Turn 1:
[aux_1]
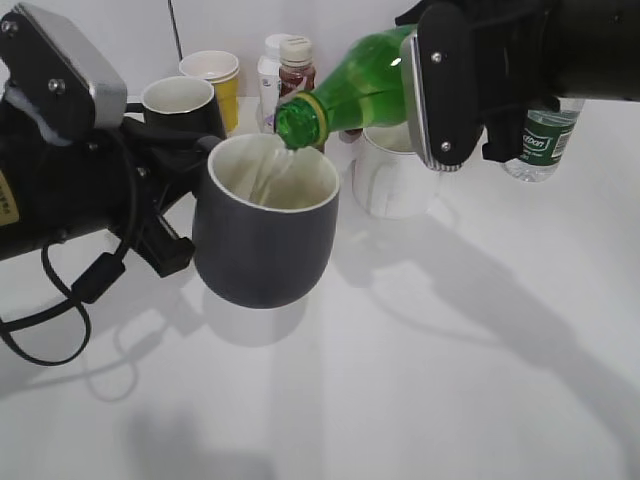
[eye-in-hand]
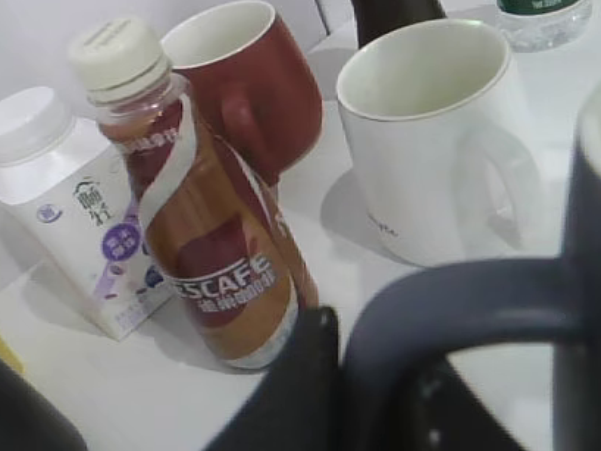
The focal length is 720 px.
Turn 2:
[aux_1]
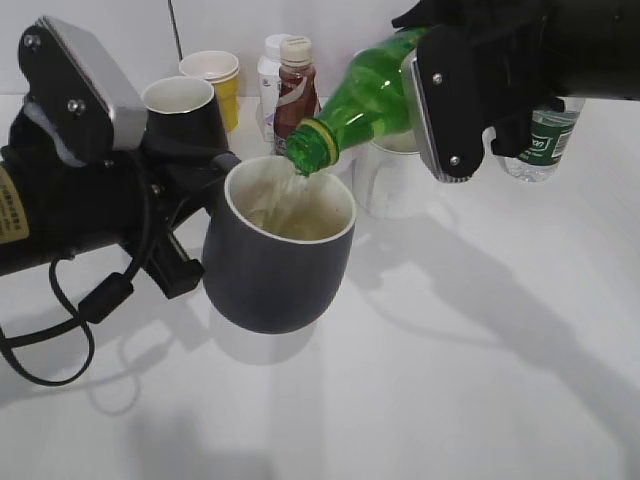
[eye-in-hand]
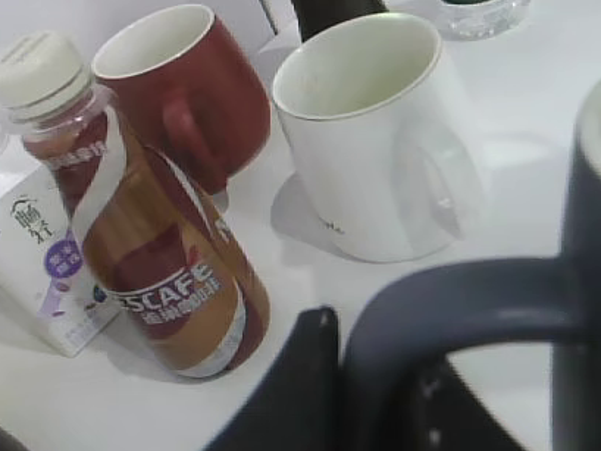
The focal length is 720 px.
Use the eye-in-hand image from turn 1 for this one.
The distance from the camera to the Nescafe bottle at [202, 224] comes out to twenty-nine centimetres.
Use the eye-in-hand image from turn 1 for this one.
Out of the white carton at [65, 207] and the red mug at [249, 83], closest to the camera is the white carton.
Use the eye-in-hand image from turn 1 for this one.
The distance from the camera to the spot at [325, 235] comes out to thirty-nine centimetres.
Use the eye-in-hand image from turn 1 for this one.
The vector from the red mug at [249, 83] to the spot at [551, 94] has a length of eighteen centimetres.
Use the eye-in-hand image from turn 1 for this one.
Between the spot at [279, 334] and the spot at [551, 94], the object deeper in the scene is the spot at [551, 94].
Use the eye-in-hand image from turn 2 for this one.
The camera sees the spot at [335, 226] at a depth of thirty-four centimetres.
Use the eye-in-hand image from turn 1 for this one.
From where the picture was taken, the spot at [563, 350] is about nine centimetres away.
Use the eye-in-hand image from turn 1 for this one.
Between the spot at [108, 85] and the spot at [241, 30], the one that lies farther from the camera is the spot at [241, 30].
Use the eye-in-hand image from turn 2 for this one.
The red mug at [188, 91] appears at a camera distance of forty centimetres.
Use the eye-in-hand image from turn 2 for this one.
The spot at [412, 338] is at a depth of nine centimetres.
